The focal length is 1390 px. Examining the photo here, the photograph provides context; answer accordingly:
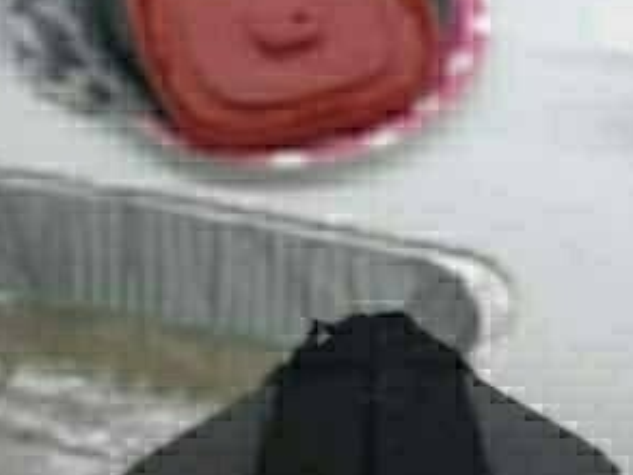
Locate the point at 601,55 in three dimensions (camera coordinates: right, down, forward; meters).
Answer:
(0.146, -0.094, 0.708)

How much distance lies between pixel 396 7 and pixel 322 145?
0.09 meters

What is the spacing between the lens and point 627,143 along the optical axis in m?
0.67

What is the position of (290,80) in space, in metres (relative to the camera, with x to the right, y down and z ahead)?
(-0.012, -0.075, 0.672)

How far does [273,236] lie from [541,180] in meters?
0.15

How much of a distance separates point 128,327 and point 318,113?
0.14m

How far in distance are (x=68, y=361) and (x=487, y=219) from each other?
19.7 cm

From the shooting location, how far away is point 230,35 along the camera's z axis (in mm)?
689

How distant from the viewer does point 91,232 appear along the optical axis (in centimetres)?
58.0

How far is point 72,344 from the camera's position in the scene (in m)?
0.59

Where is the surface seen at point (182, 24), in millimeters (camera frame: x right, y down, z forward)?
(-65, -105, 694)

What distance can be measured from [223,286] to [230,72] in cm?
13.4

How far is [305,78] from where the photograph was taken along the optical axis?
0.67m

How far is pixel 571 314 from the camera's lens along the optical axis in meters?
0.60

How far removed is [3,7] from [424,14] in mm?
215

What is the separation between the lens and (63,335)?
0.60 meters

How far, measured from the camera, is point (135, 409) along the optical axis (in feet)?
1.88

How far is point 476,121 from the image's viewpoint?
68.0 centimetres
